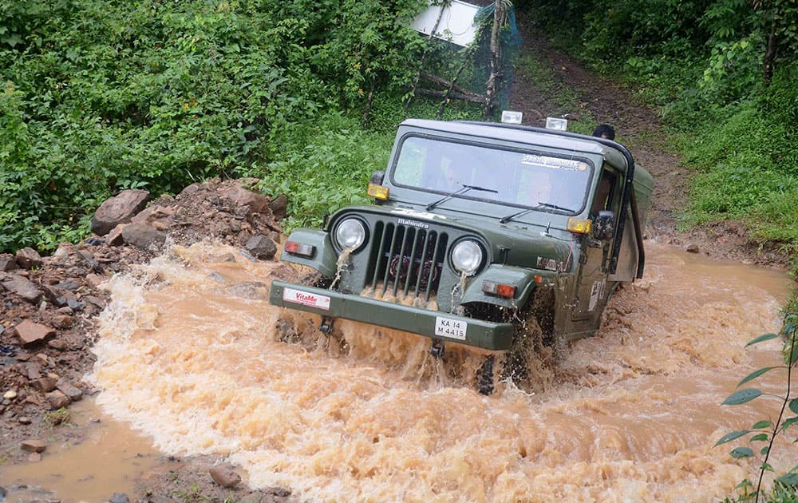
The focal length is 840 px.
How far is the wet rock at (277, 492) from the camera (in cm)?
437.1
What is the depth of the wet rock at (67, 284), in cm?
685.9
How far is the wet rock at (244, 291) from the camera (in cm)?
761.3
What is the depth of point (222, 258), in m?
8.367
